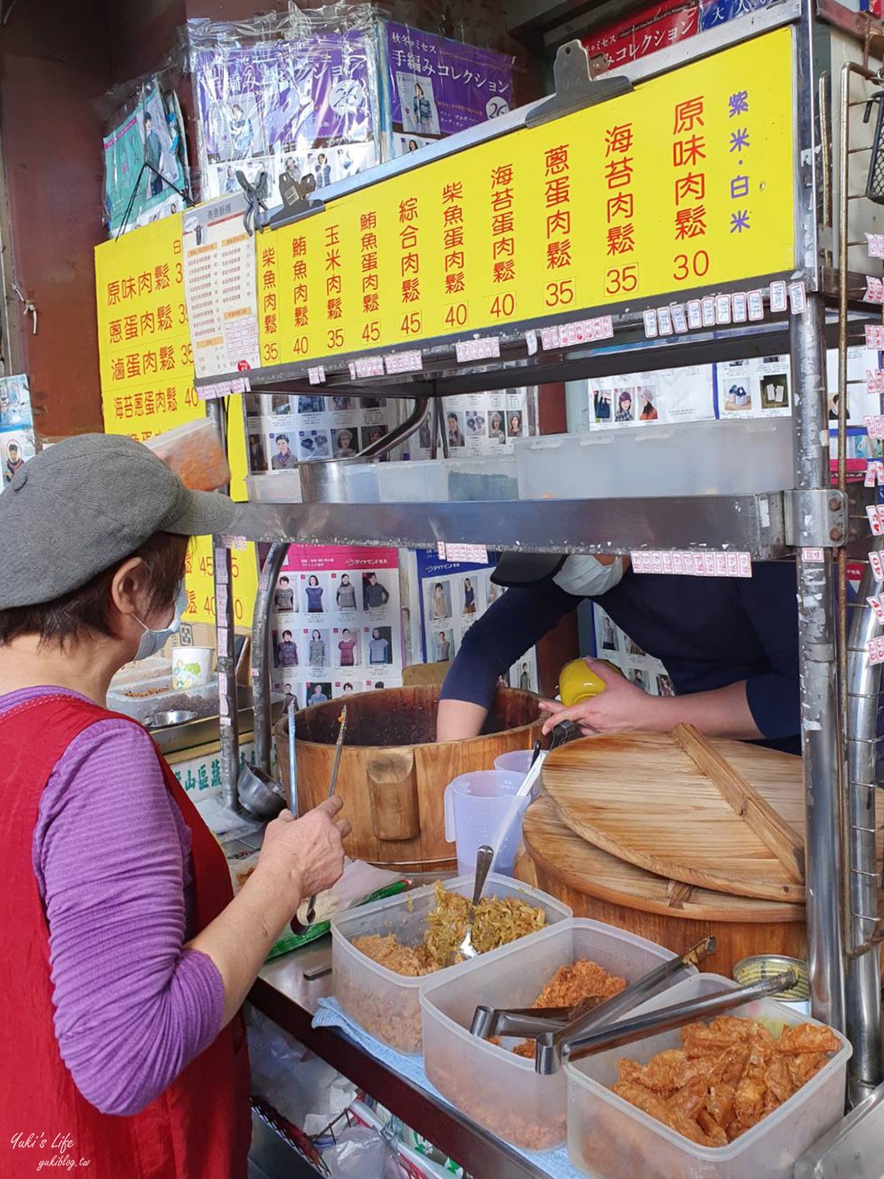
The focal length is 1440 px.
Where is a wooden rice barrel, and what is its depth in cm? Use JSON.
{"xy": [399, 767], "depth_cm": 238.4}
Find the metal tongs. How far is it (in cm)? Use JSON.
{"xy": [579, 1015], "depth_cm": 181.8}
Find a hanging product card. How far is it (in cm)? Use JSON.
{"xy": [222, 287], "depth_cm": 270.0}
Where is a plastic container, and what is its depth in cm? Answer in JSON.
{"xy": [659, 460], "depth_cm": 186.7}
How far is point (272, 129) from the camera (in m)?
3.54
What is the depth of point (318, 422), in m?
3.65
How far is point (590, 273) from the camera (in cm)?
195.9
